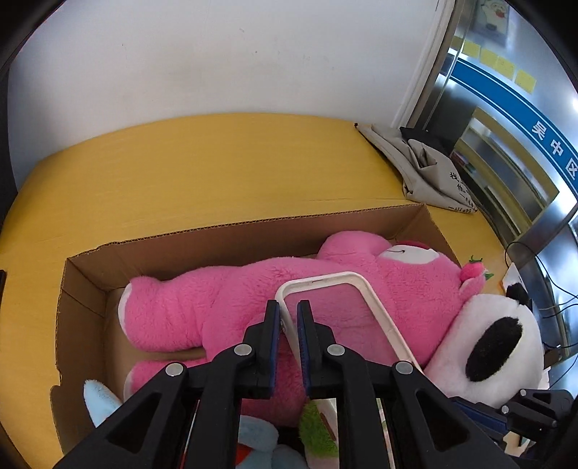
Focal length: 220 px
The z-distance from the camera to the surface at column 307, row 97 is 55cm.
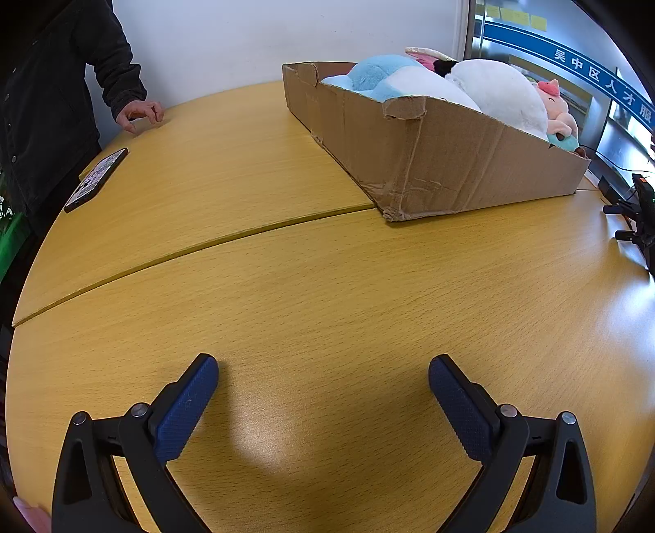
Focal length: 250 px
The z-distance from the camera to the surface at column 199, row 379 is 9cm.
